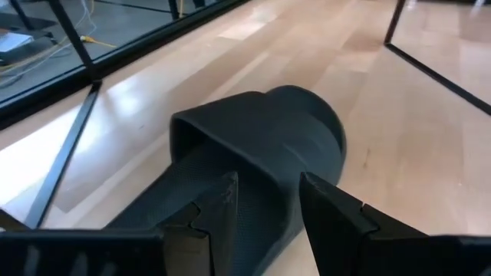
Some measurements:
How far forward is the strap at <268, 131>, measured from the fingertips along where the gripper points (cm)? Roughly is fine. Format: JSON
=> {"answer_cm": 4}
